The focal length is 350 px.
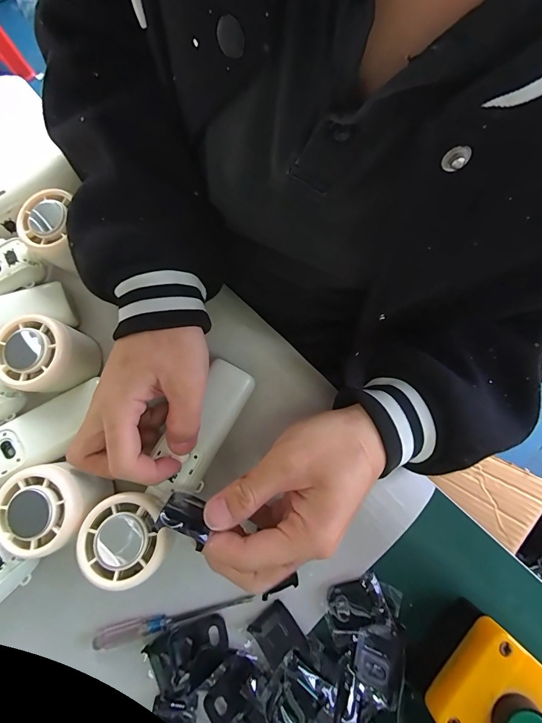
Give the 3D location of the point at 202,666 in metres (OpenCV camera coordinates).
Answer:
(-0.047, 0.208, 0.237)

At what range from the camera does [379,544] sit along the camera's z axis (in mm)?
262

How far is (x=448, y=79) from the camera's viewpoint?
11.5 centimetres

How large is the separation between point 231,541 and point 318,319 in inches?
7.85

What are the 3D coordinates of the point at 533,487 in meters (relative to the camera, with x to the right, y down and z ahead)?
(0.349, 0.167, 0.461)

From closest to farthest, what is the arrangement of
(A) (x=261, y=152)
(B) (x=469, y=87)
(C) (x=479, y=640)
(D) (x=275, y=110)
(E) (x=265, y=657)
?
(B) (x=469, y=87), (D) (x=275, y=110), (A) (x=261, y=152), (C) (x=479, y=640), (E) (x=265, y=657)

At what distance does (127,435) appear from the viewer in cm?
21.4

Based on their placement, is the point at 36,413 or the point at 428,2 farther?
the point at 36,413

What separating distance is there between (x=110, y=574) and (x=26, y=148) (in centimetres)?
45.6

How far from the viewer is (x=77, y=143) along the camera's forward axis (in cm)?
24.7

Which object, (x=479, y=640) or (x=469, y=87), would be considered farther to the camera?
(x=479, y=640)

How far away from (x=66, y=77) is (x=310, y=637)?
16.87 inches

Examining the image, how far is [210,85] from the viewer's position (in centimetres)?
17.3

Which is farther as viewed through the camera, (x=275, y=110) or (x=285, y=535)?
(x=285, y=535)

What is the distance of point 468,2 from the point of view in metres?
0.118

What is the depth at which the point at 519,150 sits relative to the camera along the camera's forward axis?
12.9 cm

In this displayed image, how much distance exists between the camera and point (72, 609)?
255mm

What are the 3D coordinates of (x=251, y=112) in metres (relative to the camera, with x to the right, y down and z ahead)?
(-0.010, -0.121, 0.169)

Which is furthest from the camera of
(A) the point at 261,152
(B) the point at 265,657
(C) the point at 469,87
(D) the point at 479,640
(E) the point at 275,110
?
(B) the point at 265,657

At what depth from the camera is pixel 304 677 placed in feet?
0.766

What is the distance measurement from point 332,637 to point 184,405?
0.196 metres

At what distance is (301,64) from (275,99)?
0.73 inches

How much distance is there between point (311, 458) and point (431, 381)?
98mm
